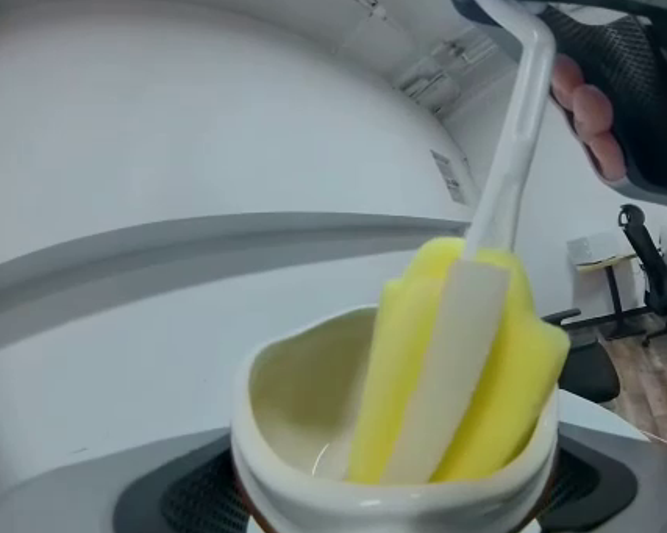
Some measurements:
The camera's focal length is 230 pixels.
Operator: Less than 80cm between the lens and pixel (321,307)? Return a boolean.
Robot: False
Operator: Please tell me the depth of pixel (566,238) as seen from the camera. Tell me briefly.
Robot: In this image, the depth of pixel (566,238) is roughly 176.9cm.
Operator: Please estimate how far pixel (566,238) lies from pixel (203,147). Tell me briefly.
Robot: distance from pixel (566,238) to pixel (203,147) is roughly 305.2cm
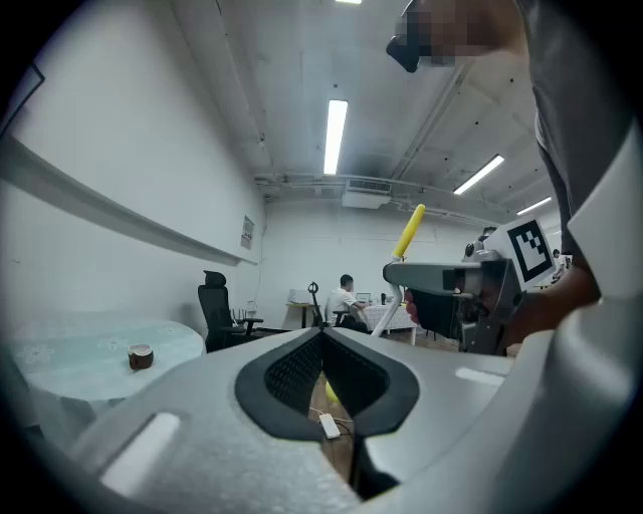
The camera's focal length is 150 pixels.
Operator: Less than 600cm between the lens and pixel (289,184)? Return a boolean.
Robot: True
Operator: Please tell me the depth of pixel (380,281) as seen from the camera. Tell me briefly.
Robot: In this image, the depth of pixel (380,281) is roughly 331.5cm.
Operator: Please estimate how far pixel (380,281) lies from pixel (207,138). Tell me briefly.
Robot: distance from pixel (380,281) to pixel (207,138) is roughly 395.9cm
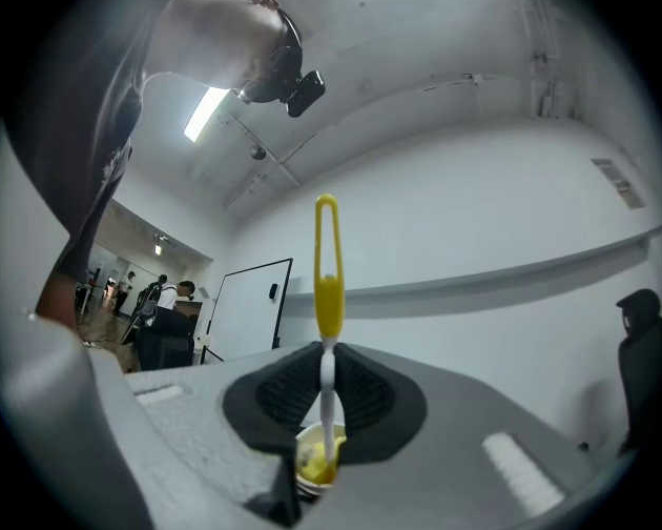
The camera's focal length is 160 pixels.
Operator: Less than 300cm between the lens and pixel (328,166)? Return a boolean.
Robot: True
Operator: Please tell me the depth of pixel (389,136) as seen from the camera. Tell me briefly.
Robot: In this image, the depth of pixel (389,136) is roughly 142.2cm.
Operator: Please estimate how far pixel (360,145) lies from pixel (466,260). Tell me briefly.
Robot: distance from pixel (360,145) to pixel (466,260) is roughly 167.6cm
